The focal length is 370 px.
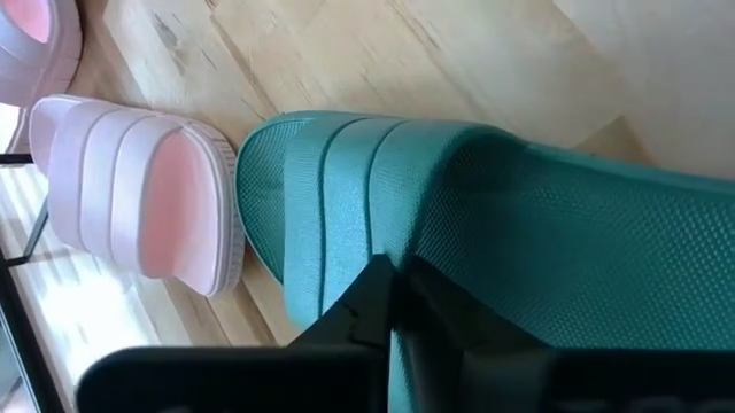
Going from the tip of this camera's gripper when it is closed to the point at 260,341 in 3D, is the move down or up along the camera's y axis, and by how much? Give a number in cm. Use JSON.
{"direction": "down", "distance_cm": 6.6}

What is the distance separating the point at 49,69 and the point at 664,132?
41.0 centimetres

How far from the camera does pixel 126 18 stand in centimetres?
27.5

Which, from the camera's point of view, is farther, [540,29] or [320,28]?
[320,28]

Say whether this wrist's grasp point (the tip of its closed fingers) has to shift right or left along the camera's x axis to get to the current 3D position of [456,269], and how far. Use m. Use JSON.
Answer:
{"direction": "right", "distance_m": 0.021}

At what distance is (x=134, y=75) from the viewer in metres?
0.28

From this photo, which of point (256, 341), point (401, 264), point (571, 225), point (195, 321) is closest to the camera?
point (401, 264)

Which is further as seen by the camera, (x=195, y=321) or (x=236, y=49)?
(x=195, y=321)

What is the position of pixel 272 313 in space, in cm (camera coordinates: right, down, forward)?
(-6.0, 6.4, 22.9)

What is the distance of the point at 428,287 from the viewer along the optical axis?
0.08 m

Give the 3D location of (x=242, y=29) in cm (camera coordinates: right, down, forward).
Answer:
(-7.4, -10.4, 21.4)

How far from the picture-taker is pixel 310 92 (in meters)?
0.19

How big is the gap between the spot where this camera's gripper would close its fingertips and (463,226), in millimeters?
36

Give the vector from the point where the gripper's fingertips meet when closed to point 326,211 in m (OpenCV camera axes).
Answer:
(-0.026, -0.018, 0.024)

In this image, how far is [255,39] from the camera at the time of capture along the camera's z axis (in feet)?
0.69

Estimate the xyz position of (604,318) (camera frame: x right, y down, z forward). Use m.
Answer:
(0.080, 0.037, 0.126)

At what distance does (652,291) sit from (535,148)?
0.06 metres

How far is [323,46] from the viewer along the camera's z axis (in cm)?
18.7

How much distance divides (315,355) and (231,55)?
0.23 meters

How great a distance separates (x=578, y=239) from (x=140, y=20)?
31.2cm

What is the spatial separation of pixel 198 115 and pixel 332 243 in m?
0.17

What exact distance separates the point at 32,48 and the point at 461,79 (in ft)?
1.11

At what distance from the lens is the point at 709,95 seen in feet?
0.37

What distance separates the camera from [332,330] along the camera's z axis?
0.202 feet

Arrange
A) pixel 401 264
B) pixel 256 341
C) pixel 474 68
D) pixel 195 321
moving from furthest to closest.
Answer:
1. pixel 195 321
2. pixel 256 341
3. pixel 474 68
4. pixel 401 264

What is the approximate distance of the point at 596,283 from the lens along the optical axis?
4.94 inches

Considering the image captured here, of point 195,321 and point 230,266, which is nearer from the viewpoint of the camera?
point 230,266
